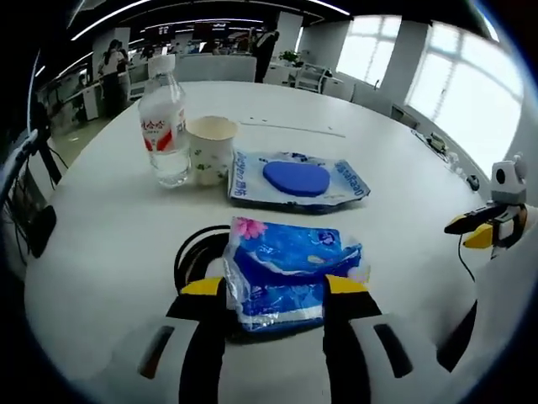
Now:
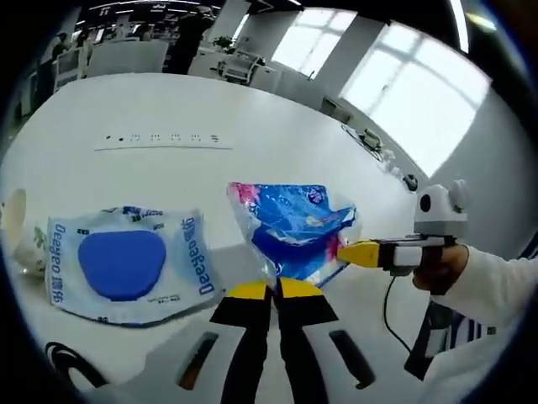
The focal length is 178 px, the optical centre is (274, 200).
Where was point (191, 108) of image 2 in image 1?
[302, 109]
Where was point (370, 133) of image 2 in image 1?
[435, 136]
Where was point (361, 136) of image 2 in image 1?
[428, 140]
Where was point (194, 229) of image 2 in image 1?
[345, 167]
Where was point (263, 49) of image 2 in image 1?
[325, 61]
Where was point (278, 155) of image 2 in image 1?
[372, 144]
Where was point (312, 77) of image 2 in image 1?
[377, 86]
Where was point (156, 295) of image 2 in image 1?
[329, 195]
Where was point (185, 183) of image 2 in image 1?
[325, 150]
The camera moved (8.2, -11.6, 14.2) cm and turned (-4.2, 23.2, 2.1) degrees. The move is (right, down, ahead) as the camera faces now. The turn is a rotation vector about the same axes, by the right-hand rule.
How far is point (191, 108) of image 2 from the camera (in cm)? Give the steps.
Match in image 1: (302, 109)
Lens distortion: too large to triangulate
Estimated depth ≈ 38.5 cm
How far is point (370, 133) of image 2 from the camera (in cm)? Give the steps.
Match in image 1: (435, 136)
Lens distortion: too large to triangulate
Estimated depth ≈ 121.6 cm
